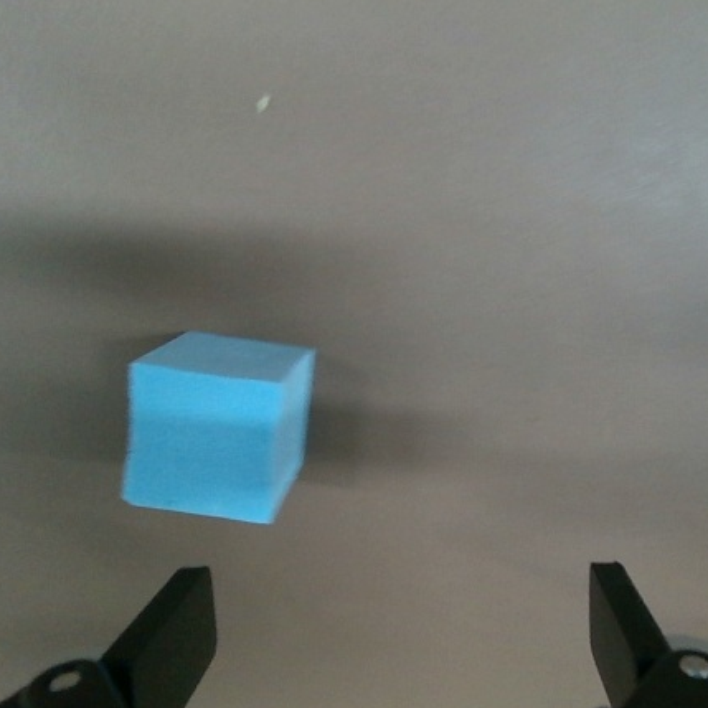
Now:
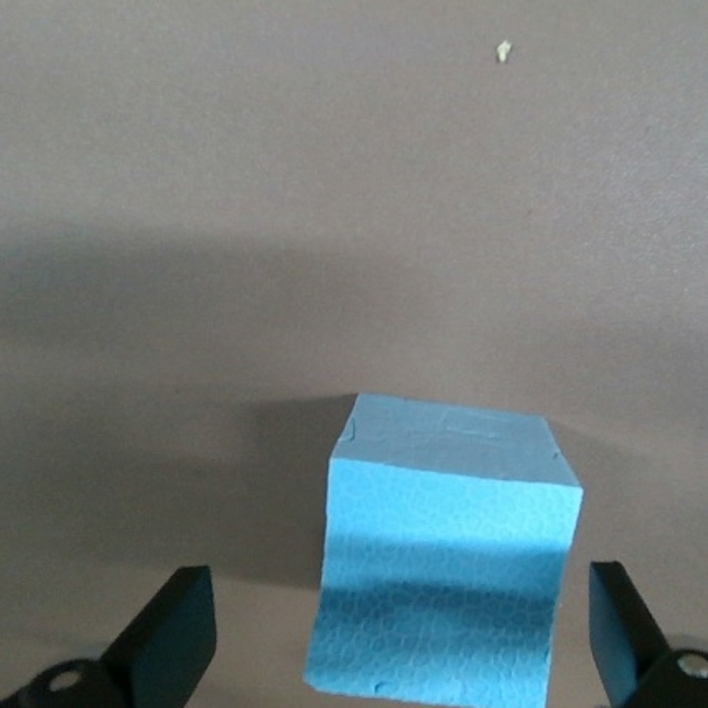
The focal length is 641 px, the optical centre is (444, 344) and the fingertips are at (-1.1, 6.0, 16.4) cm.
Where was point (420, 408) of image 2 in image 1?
[225, 340]
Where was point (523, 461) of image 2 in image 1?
[263, 368]
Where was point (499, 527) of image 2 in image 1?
[232, 404]
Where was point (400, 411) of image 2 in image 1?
[209, 342]
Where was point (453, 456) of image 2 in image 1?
[218, 365]
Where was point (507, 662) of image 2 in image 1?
[249, 490]
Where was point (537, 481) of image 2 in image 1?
[257, 378]
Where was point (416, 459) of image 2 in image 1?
[190, 365]
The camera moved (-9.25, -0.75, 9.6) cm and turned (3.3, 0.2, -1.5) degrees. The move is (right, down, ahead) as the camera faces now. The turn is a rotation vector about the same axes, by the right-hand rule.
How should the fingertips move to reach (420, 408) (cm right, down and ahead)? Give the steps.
In image 1: (225, 340)
Lens distortion: small
Corrected for the turn = (225, 340) rotated by (-3.3, -0.2, 1.5) degrees = (222, 371)
Shift in x = 222 − 420 = -198 px
Pixels from centre = 222 − 444 = -222 px
Depth = (focal length × move right − pixels from centre × move ahead) ÷ shift = (641 × (-9.25) − (-222) × 9.6) ÷ (-198) = (-5929.25 − (-2131.2)) ÷ (-198) = -3798.05 ÷ (-198) = 19.2 cm
Right of the camera = (x − centre x) × depth ÷ focal length = (420 − 444) × 19.2 ÷ 641 = -0.7 cm
Down from the camera = (y − centre y) × depth ÷ focal length = (408 − 344) × 19.2 ÷ 641 = 1.9 cm
Offset = (right, down, depth) − fingertips = (-0.7, 1.9, 19.2) − (-1.1, 6.0, 16.4) = (0.4, -4.1, 2.8) cm
If I closed now, would that point be between the fingertips? no
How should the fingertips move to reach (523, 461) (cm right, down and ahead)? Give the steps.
In image 1: (263, 368)
Lens distortion: small
Corrected for the turn = (263, 368) rotated by (-3.3, -0.2, 1.5) degrees = (259, 400)
Shift in x = 259 − 523 = -264 px
Pixels from centre = 259 − 444 = -185 px
Depth = (focal length × move right − pixels from centre × move ahead) ÷ shift = (641 × (-9.25) − (-185) × 9.6) ÷ (-264) = (-5929.25 − (-1776)) ÷ (-264) = -4153.25 ÷ (-264) = 15.7 cm
Right of the camera = (x − centre x) × depth ÷ focal length = (523 − 444) × 15.7 ÷ 641 = 1.9 cm
Down from the camera = (y − centre y) × depth ÷ focal length = (461 − 344) × 15.7 ÷ 641 = 2.9 cm
Offset = (right, down, depth) − fingertips = (1.9, 2.9, 15.7) − (-1.1, 6.0, 16.4) = (3.0, -3.1, -0.7) cm
If I closed now, would that point be between the fingertips? no
